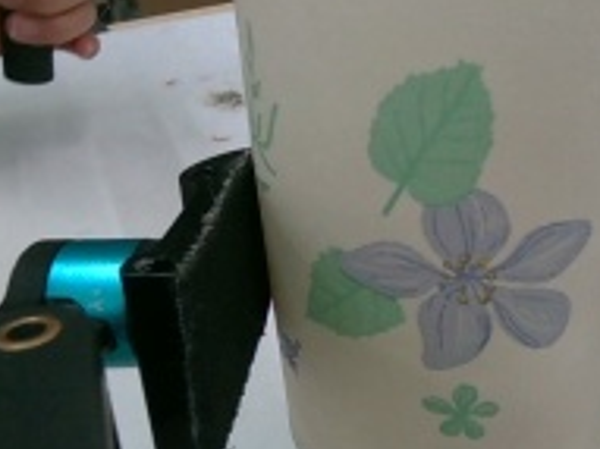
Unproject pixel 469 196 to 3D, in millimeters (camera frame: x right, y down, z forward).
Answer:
(19, -3, 74)

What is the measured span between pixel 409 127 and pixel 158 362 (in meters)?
0.038

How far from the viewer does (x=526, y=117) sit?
69mm

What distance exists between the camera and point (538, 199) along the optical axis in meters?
0.073

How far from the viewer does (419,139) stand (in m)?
0.073

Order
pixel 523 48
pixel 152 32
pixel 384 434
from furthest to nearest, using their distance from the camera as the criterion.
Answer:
pixel 152 32, pixel 384 434, pixel 523 48

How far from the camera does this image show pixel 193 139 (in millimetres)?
407

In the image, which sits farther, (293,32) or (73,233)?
(73,233)

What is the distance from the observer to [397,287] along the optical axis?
3.22 inches

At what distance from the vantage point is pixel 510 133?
70mm

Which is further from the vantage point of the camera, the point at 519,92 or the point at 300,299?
the point at 300,299

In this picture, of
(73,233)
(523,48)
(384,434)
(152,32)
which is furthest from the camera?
(152,32)

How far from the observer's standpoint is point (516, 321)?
0.259ft

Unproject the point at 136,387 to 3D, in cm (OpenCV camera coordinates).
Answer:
(-5.6, 5.8, 25.0)

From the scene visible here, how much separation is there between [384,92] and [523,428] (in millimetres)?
47

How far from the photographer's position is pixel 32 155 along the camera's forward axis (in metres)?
0.409

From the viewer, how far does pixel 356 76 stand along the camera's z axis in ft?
0.241

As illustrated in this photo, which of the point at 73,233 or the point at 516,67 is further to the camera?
the point at 73,233

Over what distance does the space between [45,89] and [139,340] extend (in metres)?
0.450

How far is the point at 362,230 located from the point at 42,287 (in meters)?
0.038

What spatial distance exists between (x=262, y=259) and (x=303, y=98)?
0.029 m

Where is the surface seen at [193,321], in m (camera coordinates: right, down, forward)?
(-0.011, 0.011, 0.078)
